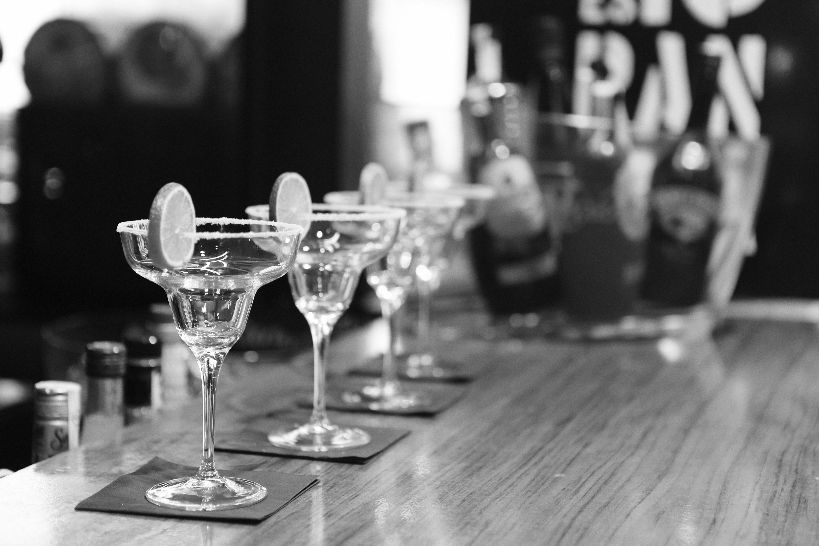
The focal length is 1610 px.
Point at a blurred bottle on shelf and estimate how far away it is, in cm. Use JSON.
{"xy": [515, 186], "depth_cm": 163.4}
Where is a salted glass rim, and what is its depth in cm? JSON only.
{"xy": [221, 235], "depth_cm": 90.7}
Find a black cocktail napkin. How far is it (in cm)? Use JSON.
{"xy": [165, 470], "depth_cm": 102.4}
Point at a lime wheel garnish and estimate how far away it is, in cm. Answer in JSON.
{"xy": [171, 227], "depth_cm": 89.6}
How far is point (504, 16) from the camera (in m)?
2.10
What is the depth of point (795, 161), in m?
1.99
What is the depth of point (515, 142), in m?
1.65
